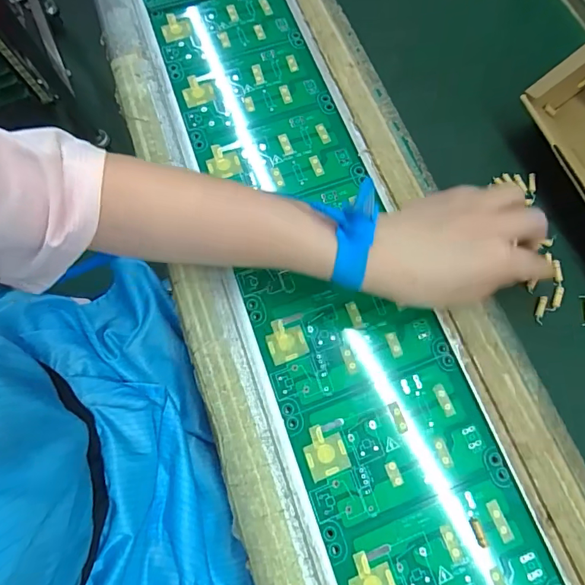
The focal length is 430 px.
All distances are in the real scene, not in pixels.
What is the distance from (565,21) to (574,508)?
464 mm

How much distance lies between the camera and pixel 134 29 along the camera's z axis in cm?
42.8

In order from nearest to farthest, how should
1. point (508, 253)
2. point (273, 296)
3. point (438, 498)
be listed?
point (508, 253), point (438, 498), point (273, 296)

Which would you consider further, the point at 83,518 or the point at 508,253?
the point at 83,518

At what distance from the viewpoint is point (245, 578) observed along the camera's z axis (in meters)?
0.424

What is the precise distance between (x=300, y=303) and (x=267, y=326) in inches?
1.25

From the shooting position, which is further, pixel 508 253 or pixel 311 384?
pixel 311 384

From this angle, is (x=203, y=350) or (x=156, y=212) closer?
(x=156, y=212)

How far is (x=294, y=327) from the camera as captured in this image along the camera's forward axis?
0.343 meters

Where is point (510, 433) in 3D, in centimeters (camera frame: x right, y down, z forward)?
(15.6, 10.0, 30.5)

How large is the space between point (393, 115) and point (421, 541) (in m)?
0.337

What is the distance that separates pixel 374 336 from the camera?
338mm

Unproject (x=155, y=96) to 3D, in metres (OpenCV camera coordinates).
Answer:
(-0.127, -0.183, 0.402)

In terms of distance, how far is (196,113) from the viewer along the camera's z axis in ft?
1.331

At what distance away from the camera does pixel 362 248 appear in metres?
0.267

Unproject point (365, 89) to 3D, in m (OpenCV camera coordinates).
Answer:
(0.069, -0.191, 0.392)

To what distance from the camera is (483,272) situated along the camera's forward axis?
26.9 centimetres

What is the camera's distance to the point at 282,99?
40.7 cm

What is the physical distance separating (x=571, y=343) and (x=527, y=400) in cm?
6.0

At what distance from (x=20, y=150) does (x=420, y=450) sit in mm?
318

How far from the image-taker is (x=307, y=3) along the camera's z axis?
1.395 feet

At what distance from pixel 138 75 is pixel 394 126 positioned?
9.65 inches

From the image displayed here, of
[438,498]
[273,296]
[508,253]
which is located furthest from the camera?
[273,296]
